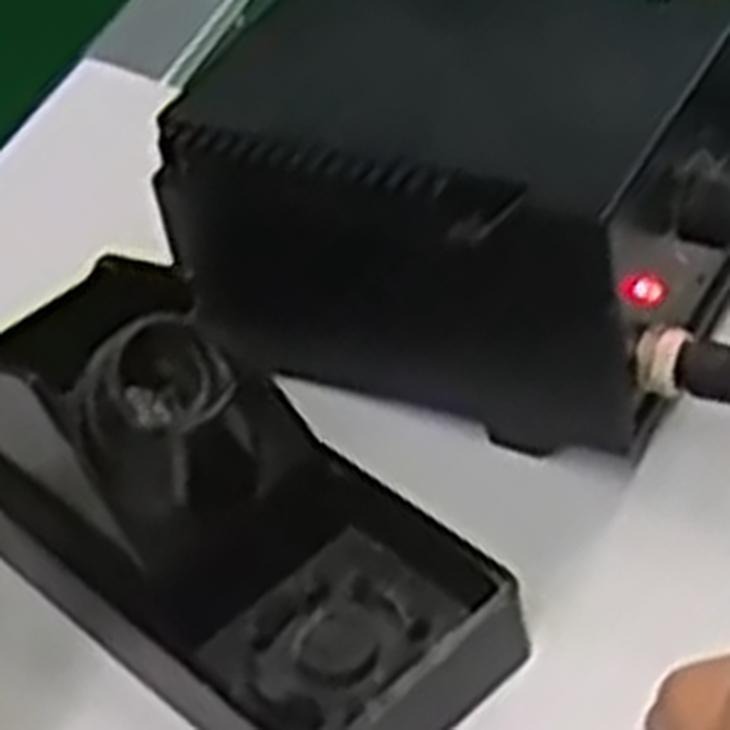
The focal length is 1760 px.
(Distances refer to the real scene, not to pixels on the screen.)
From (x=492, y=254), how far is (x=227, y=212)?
0.081 metres

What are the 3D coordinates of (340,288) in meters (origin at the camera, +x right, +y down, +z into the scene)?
(-0.007, -0.021, 0.480)

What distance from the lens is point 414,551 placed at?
1.491 ft

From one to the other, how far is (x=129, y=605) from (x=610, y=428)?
0.428 ft

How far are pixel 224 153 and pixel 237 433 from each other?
8.5 cm

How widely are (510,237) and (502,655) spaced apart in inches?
4.03

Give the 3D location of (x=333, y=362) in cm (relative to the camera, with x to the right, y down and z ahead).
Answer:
(-0.9, -0.1, 49.6)

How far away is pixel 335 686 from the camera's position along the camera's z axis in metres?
0.427

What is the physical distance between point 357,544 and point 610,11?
0.163m

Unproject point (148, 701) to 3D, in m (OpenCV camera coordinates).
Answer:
(-0.051, 0.080, 0.432)

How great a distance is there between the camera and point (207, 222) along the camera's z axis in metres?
0.488

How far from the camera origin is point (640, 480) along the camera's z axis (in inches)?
18.49

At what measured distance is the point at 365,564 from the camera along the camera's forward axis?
0.453 metres

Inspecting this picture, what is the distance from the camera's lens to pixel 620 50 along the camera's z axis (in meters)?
0.464

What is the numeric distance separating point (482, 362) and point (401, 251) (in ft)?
0.122

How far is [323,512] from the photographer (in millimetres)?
451

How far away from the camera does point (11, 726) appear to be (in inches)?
16.91

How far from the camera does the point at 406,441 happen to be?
489 mm
